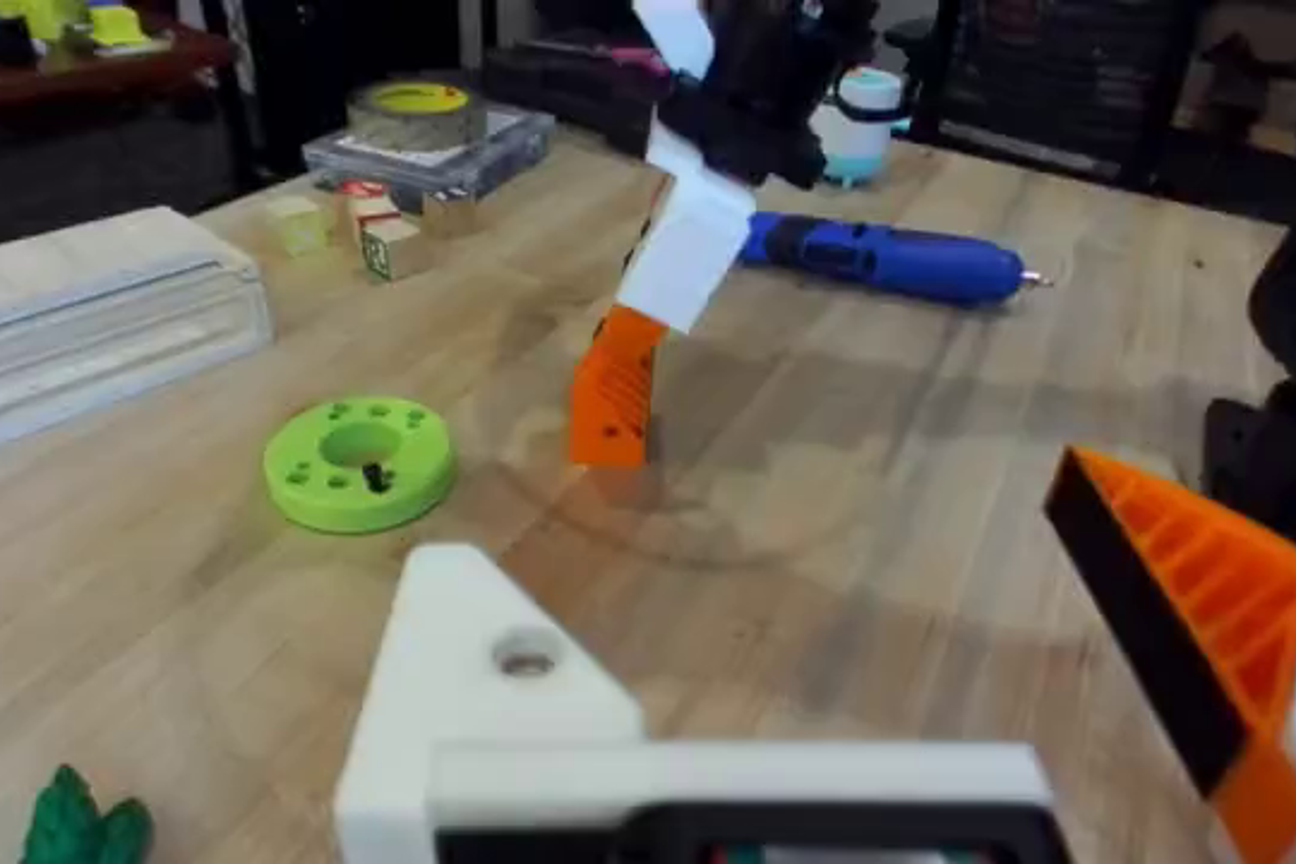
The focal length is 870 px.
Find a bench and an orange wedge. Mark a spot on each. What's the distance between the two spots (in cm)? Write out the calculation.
Bench: at (915, 478), depth: about 46.4 cm
Orange wedge: at (613, 390), depth: about 43.0 cm
Offset in the image plane: about 16.6 cm
Depth offset = 46.4 - 43.0 = 3.4 cm
Distance = sqrt(offset in the image plane^2 + depth offset^2) = sqrt(16.6^2 + 3.4^2) = 16.9 cm
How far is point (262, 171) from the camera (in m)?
2.648
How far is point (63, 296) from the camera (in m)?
0.455
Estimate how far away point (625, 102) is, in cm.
79.9
